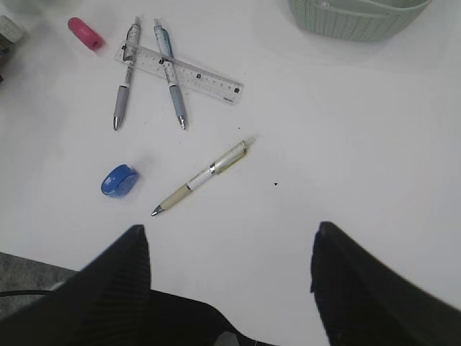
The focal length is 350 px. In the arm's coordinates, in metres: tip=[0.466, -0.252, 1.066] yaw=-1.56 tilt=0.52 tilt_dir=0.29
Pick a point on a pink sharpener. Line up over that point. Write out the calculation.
Pink sharpener: pixel (87, 35)
Spot straight below the gripper: (263, 199)
Error right in the picture ~ -0.211 m
Error up in the picture ~ 0.199 m
Picture right, in the arm's axes = (cos(yaw), sin(yaw)) = (cos(-1.56), sin(-1.56)) = (0.011, -1.000)
Picture up, in the arm's axes = (-sin(yaw), cos(yaw)) = (1.000, 0.011)
Move = error right * picture right + error up * picture up = -0.211 * (0.011, -1.000) + 0.199 * (1.000, 0.011) = (0.197, 0.213) m
Goal = tip + move = (0.466, -0.252) + (0.197, 0.213) = (0.663, -0.039) m
Distance to move = sqrt(0.197**2 + 0.213**2) = 0.290 m
Lined up before moving (within 0.02 m)? 0.290 >= 0.02, so no
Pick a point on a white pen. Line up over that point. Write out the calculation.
White pen: pixel (238, 151)
Spot straight below the gripper: (263, 199)
Error right in the picture ~ -0.028 m
Error up in the picture ~ 0.056 m
Picture right, in the arm's axes = (cos(yaw), sin(yaw)) = (cos(-1.56), sin(-1.56)) = (0.011, -1.000)
Picture up, in the arm's axes = (-sin(yaw), cos(yaw)) = (1.000, 0.011)
Move = error right * picture right + error up * picture up = -0.028 * (0.011, -1.000) + 0.056 * (1.000, 0.011) = (0.056, 0.029) m
Goal = tip + move = (0.466, -0.252) + (0.056, 0.029) = (0.522, -0.223) m
Distance to move = sqrt(0.056**2 + 0.029**2) = 0.063 m
Lined up before moving (within 0.02 m)? 0.063 >= 0.02, so no
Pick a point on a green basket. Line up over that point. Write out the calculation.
Green basket: pixel (365, 21)
Spot straight below the gripper: (263, 199)
Error right in the picture ~ 0.106 m
Error up in the picture ~ 0.180 m
Picture right, in the arm's axes = (cos(yaw), sin(yaw)) = (cos(-1.56), sin(-1.56)) = (0.011, -1.000)
Picture up, in the arm's axes = (-sin(yaw), cos(yaw)) = (1.000, 0.011)
Move = error right * picture right + error up * picture up = 0.106 * (0.011, -1.000) + 0.180 * (1.000, 0.011) = (0.181, -0.104) m
Goal = tip + move = (0.466, -0.252) + (0.181, -0.104) = (0.647, -0.356) m
Distance to move = sqrt(0.181**2 + (-0.104)**2) = 0.209 m
Lined up before moving (within 0.02 m)? 0.209 >= 0.02, so no
